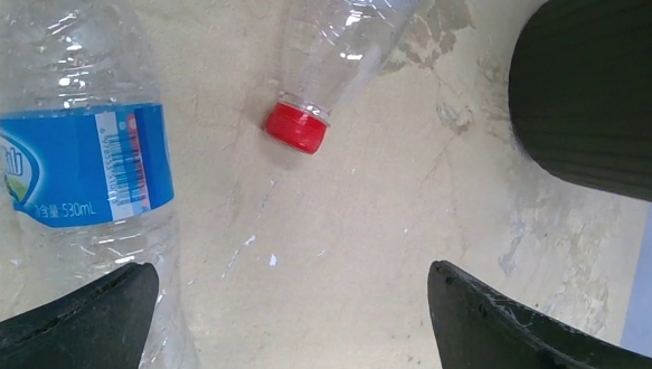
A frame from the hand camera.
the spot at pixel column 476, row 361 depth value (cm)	10.6
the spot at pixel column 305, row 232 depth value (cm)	30.7
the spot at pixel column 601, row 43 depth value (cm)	34.3
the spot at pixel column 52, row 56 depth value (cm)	16.0
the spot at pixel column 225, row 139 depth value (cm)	26.4
